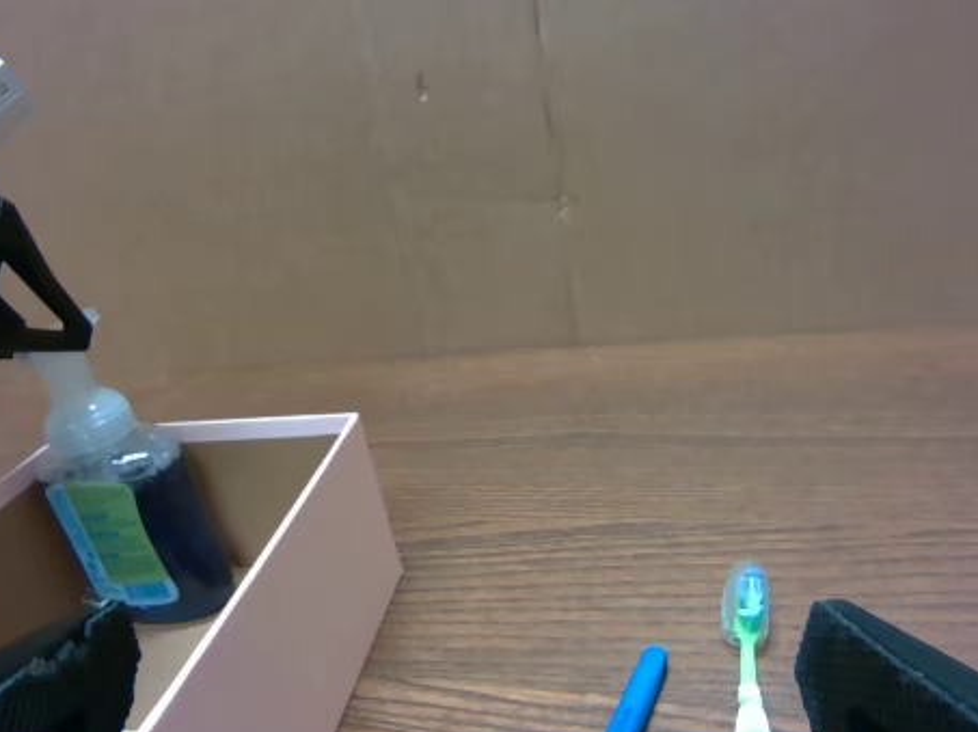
To put the bottle @ (111,467) dead centre, is aiming the camera a bit more to the left the correct fix?
Answer: Yes
The bottle @ (111,467) would vanish from the frame earliest under a pan in which direction, right or left?
Answer: Right
